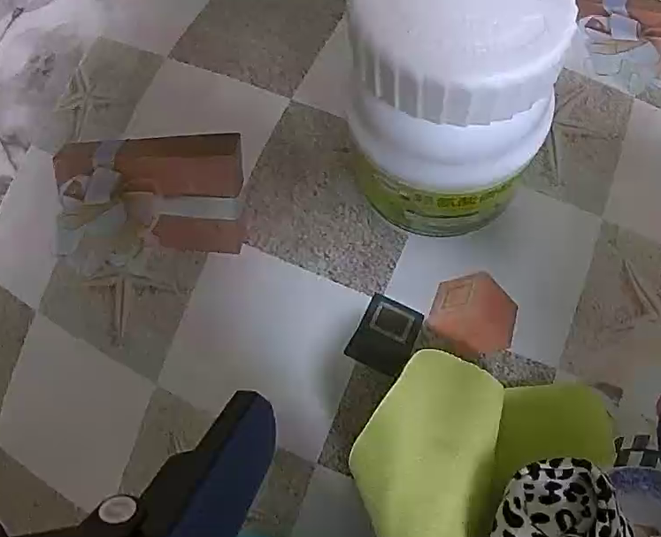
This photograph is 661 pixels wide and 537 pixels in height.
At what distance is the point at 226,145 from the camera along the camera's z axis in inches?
8.63

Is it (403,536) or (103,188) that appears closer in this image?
(403,536)

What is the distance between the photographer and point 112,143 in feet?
0.747

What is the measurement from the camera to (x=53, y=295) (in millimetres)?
214

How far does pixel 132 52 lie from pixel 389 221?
156 mm

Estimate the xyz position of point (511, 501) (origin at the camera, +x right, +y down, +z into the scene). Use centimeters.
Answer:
(4.8, 6.7, 13.8)

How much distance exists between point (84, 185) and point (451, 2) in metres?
0.183

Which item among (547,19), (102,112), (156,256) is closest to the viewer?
(547,19)

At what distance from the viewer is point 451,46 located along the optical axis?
0.102m

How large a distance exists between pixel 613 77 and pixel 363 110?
0.145 metres

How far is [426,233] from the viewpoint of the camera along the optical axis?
0.187m

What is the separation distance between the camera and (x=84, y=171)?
22.6 centimetres

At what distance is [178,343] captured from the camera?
0.663ft

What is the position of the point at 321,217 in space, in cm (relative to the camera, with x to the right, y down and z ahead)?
(-0.4, -1.9, 20.6)

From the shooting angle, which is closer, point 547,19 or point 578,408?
point 547,19

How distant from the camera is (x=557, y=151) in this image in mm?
201

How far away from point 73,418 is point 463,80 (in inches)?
7.61

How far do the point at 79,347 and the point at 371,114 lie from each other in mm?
156

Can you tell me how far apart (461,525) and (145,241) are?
0.518ft

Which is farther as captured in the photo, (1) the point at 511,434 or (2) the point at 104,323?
(2) the point at 104,323

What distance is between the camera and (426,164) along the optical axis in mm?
134

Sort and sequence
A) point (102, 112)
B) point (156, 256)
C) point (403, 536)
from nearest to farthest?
point (403, 536) → point (156, 256) → point (102, 112)

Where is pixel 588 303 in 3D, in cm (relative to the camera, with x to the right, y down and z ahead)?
(9.5, 1.4, 18.5)
